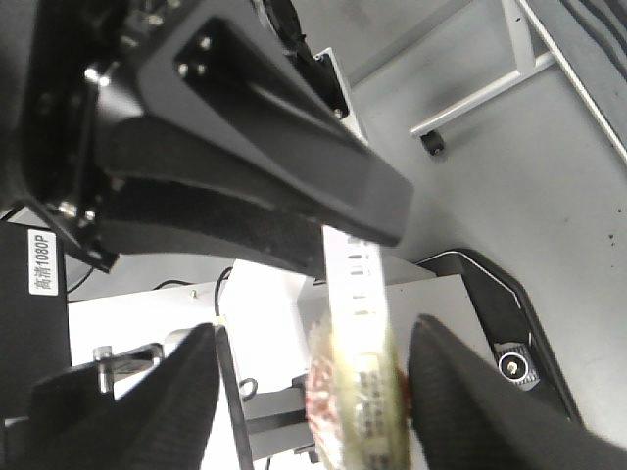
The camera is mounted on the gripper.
**Question:** lateral offset of the yellowish taped strip located at x=357, y=371 from the gripper fingers in m?
**Answer:** Right by 0.008 metres.

**Question:** Estimate how far from the lens the yellowish taped strip located at x=357, y=371 is.
(1) 0.104 metres (2) 0.158 metres
**Answer:** 1

